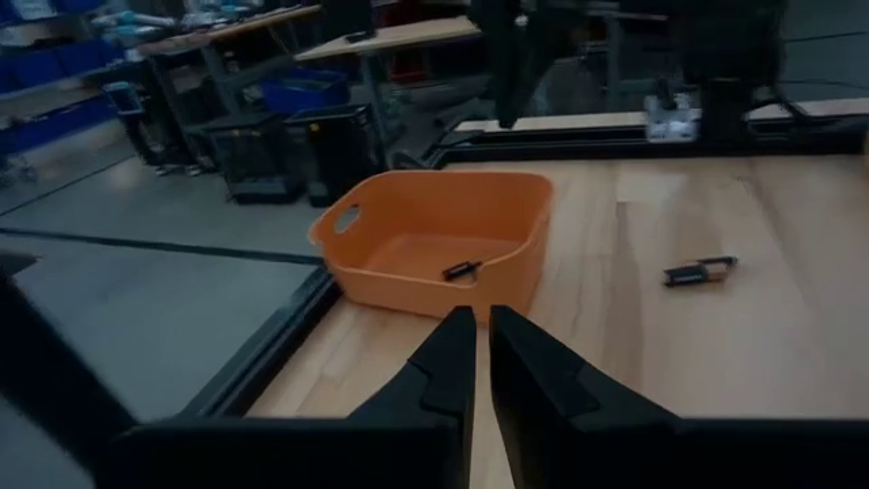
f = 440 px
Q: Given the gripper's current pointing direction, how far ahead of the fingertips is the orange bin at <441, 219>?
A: Around 35.9cm to go.
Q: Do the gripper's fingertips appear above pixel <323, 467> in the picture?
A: Yes.
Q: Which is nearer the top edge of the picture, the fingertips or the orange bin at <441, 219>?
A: The orange bin at <441, 219> is closer to the top edge than the fingertips.
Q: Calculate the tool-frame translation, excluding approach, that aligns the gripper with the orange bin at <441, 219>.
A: The gripper should go 0.7cm left and 7.7cm down.
